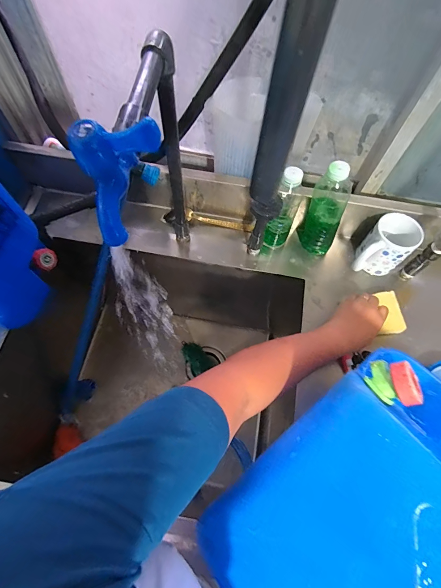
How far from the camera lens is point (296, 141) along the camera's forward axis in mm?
600

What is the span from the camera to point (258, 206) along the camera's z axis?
19.99 inches

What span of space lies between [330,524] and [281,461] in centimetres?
6.4

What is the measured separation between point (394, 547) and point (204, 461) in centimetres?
17.0

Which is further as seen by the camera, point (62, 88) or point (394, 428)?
point (62, 88)

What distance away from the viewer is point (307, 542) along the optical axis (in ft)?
0.939

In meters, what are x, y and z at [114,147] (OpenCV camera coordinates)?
(-0.072, -0.099, 0.210)

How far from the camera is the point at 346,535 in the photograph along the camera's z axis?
10.76 inches

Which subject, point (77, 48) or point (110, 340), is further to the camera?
point (110, 340)

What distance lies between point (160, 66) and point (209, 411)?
33.6 cm

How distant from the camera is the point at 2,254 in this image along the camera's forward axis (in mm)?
442

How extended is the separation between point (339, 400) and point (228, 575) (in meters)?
0.215

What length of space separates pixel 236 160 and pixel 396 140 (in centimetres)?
28.2

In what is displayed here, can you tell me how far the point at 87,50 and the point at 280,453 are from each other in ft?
2.339

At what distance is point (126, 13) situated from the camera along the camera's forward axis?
516mm

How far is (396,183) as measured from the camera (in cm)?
64.0

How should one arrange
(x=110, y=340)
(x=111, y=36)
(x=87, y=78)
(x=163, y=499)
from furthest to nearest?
(x=110, y=340) > (x=87, y=78) > (x=111, y=36) > (x=163, y=499)

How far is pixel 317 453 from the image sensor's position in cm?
30.1

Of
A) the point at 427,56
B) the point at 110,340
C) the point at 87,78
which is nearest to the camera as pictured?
the point at 427,56

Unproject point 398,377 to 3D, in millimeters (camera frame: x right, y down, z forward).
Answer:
(166, 77, 289)

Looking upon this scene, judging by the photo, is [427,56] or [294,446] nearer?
[294,446]

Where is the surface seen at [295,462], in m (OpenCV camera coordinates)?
(0.074, 0.167, 0.307)

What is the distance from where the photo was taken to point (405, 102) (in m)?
0.519
